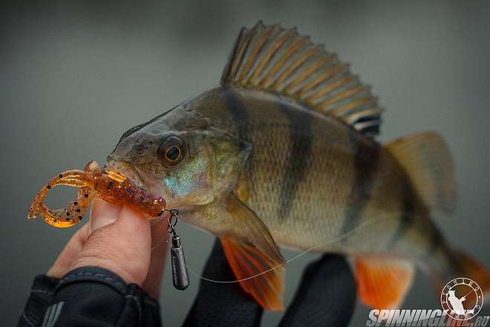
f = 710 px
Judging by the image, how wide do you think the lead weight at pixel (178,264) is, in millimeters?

5 millimeters

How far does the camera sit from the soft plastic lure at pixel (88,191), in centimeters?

25.2 centimeters

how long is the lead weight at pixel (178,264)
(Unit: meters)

0.020 meters

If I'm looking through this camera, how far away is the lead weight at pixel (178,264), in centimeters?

26.1 centimeters

